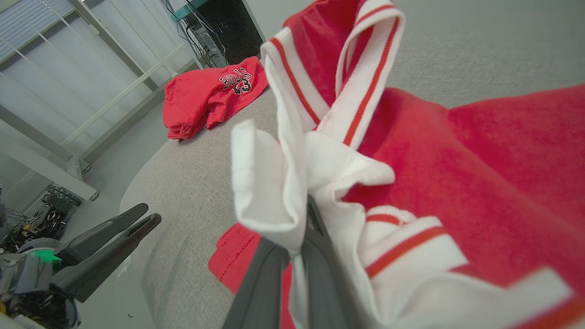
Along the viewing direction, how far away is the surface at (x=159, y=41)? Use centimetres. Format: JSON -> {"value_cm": 209.0}
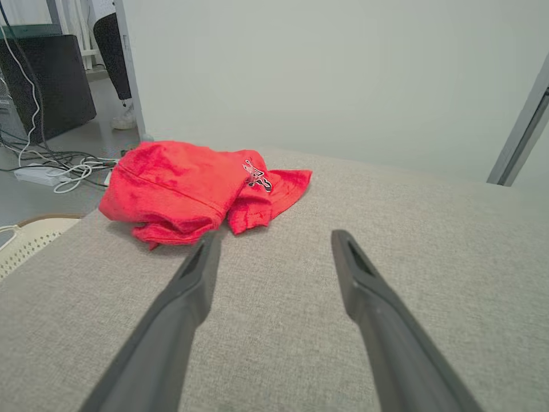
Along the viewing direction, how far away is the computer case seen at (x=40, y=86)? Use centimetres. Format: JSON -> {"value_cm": 130.0}
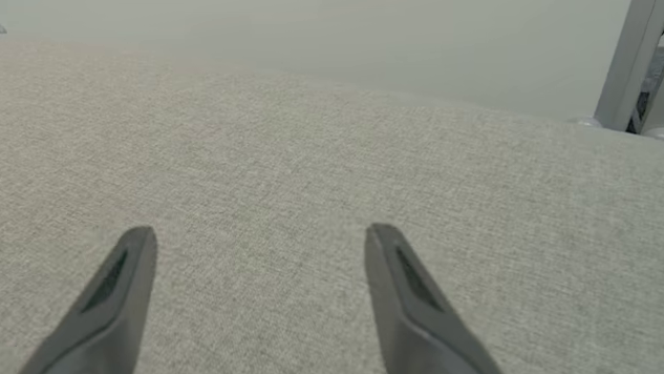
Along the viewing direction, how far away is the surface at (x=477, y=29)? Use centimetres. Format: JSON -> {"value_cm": 56.4}
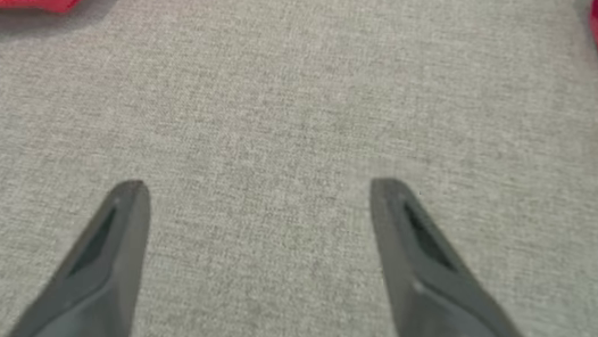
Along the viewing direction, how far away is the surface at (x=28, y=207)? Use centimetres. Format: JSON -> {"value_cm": 16.5}
